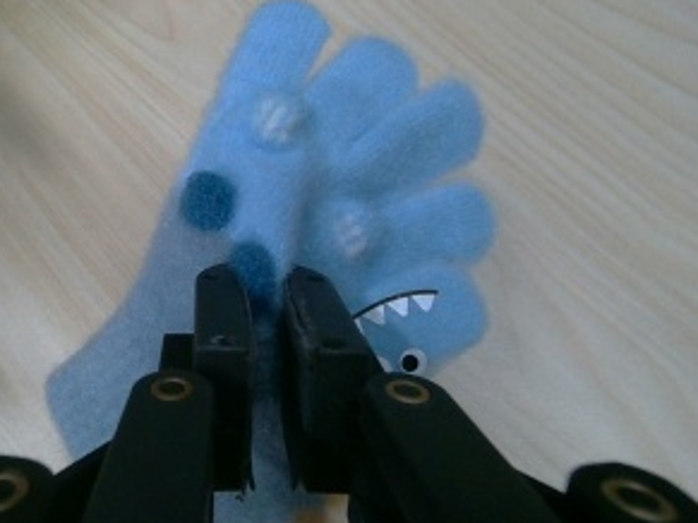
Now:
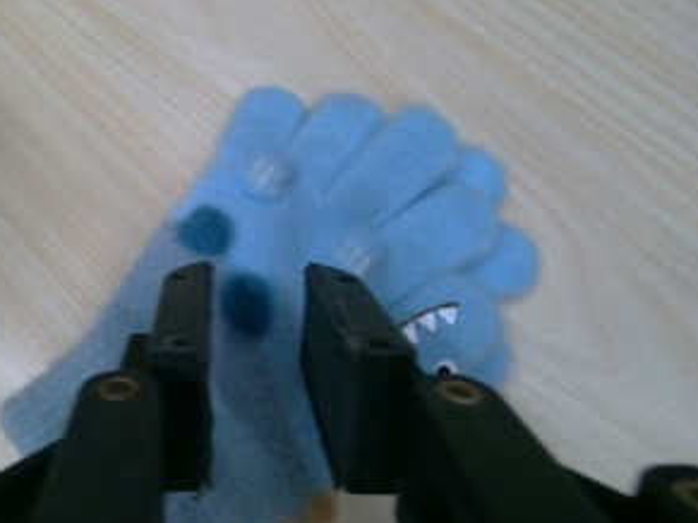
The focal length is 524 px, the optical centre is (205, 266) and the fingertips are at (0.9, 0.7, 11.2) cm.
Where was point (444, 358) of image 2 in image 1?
[413, 347]
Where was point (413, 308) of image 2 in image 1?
[389, 290]
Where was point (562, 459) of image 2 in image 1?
[508, 456]
